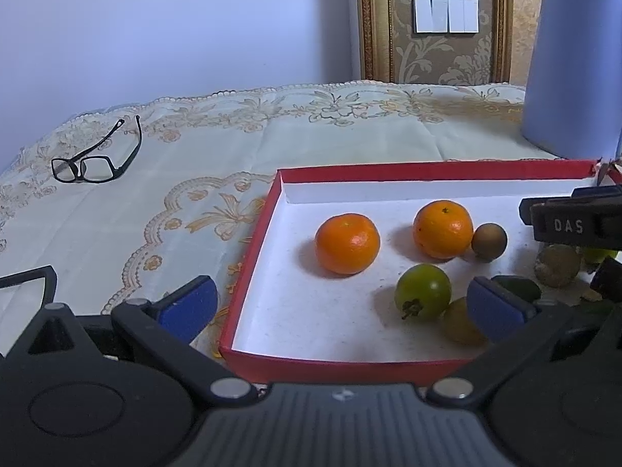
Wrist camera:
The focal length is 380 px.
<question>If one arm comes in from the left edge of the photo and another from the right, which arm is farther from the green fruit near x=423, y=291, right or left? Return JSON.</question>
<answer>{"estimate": "left"}</answer>
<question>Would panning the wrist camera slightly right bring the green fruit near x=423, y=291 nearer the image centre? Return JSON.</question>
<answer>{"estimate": "yes"}</answer>
